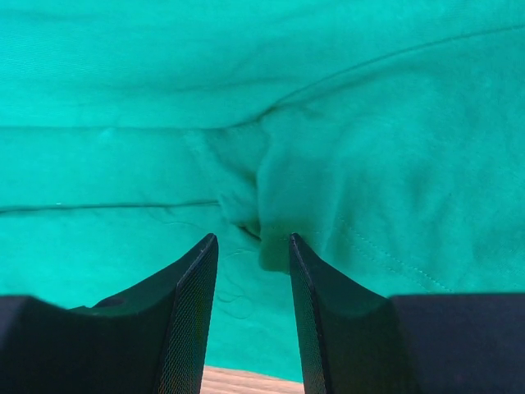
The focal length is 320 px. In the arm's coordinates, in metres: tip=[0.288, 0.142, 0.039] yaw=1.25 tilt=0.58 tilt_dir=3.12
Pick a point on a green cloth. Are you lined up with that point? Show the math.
Green cloth: at (358, 126)
Spot straight below the gripper: (259, 226)
Offset right in the image ~ 0.044 m
Offset up in the image ~ 0.051 m
Image right, in the arm's axes = (cos(yaw), sin(yaw)) = (cos(1.25), sin(1.25)) = (0.315, 0.949)
Image up, in the arm's axes = (-sin(yaw), cos(yaw)) = (-0.949, 0.315)
Move = offset right * image right + offset up * image up = 0.044 * (0.315, 0.949) + 0.051 * (-0.949, 0.315) = (-0.035, 0.058) m
Target = tip + move = (0.288, 0.142) + (-0.035, 0.058) = (0.253, 0.200) m
Length of the move = sqrt((-0.035)**2 + 0.058**2) = 0.068 m
Lined up (within 0.02 m)? 0.068 >= 0.02, so no
